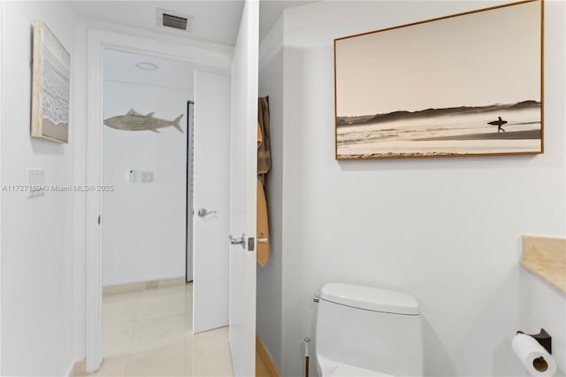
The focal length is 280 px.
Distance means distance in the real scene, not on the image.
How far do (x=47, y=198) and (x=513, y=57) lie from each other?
2092 mm

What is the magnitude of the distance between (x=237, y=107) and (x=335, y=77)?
21.0 inches

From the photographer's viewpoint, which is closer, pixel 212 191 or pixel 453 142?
pixel 453 142

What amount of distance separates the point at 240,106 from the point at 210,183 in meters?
0.91

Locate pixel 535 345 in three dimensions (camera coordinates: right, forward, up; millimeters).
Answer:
(824, 925, -512)

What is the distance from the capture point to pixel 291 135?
5.13 ft

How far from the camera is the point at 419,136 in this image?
1.29 metres

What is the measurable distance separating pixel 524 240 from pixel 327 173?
0.87m

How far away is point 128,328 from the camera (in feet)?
7.23

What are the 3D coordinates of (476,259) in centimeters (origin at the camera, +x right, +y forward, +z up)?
(84, 123, -31)

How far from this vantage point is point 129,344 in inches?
78.0

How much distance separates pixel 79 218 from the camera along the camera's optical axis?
167 cm

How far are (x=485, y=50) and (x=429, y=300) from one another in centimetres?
111

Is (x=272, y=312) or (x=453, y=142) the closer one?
(x=453, y=142)

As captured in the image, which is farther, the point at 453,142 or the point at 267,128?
the point at 267,128

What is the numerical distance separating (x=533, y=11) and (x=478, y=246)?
96 cm

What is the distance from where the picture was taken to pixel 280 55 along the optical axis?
159cm

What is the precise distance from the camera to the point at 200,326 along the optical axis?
2131mm

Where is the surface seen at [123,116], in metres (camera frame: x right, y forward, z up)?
(-1.60, 2.83, 0.72)

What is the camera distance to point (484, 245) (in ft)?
4.01

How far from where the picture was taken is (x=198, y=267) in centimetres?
211

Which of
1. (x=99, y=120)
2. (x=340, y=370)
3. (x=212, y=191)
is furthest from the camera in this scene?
(x=212, y=191)

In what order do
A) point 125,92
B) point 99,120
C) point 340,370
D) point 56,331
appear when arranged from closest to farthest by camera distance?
point 340,370 < point 56,331 < point 99,120 < point 125,92
